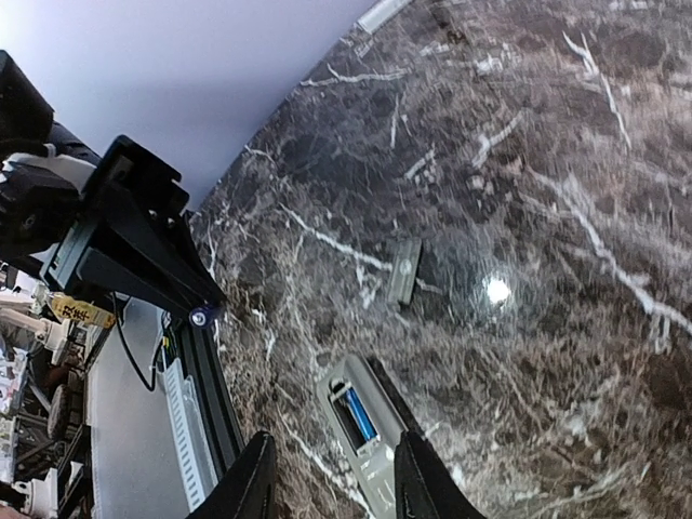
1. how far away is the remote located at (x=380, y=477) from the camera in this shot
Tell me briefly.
Seen from the camera, the remote located at (x=380, y=477) lies at a depth of 21.1 centimetres.
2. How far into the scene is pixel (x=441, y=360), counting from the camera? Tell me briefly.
The depth of pixel (x=441, y=360) is 24.7 centimetres.
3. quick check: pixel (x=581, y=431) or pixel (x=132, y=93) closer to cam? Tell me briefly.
Between pixel (x=132, y=93) and pixel (x=581, y=431), the nearer to the camera turns out to be pixel (x=581, y=431).
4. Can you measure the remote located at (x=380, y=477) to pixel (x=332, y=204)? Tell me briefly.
The straight-line distance between the remote located at (x=380, y=477) and pixel (x=332, y=204) is 28.5 centimetres.
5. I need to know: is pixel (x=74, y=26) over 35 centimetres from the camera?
Yep
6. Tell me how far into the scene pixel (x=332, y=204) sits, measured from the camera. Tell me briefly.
The distance between the lens and pixel (x=332, y=204) is 40.9 centimetres.
